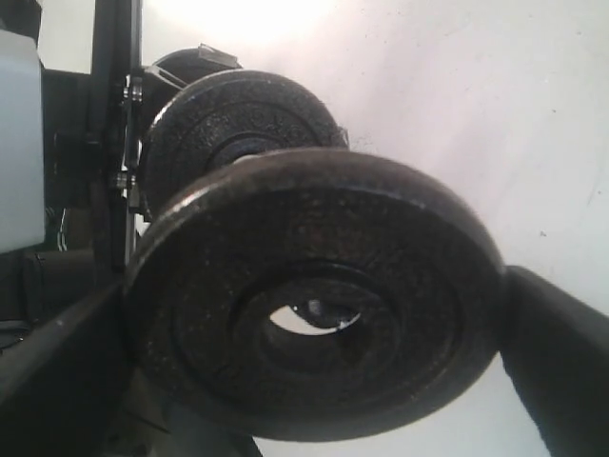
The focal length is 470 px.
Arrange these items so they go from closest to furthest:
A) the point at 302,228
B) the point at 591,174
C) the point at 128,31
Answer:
the point at 302,228 < the point at 591,174 < the point at 128,31

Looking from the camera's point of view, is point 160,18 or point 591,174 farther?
point 160,18

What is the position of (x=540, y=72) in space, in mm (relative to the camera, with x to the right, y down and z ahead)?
(94, -54, 188)

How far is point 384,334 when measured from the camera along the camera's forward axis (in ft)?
0.332

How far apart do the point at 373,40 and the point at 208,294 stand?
0.196 m

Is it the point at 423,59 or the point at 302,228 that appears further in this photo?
the point at 423,59

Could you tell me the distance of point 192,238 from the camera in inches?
3.63

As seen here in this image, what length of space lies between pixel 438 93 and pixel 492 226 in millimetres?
67

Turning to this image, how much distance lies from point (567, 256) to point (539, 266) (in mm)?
11

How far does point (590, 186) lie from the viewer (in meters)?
0.173

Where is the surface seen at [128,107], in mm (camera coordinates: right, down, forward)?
(-76, -44, 205)

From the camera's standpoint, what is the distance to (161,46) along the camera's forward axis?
44.3 cm

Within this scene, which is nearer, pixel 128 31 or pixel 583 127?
pixel 583 127

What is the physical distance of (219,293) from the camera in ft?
0.318

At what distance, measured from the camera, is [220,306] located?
0.098 m

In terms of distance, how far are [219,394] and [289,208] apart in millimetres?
47

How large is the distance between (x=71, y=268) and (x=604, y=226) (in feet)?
1.413

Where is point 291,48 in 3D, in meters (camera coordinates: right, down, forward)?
(-0.007, -0.103, 0.303)

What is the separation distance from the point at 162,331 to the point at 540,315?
3.01 inches

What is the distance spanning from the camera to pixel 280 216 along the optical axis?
0.298 ft

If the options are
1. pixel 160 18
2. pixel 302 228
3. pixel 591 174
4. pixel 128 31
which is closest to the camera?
pixel 302 228

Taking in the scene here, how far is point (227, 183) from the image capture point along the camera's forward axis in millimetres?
91

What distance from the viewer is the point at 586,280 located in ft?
0.565
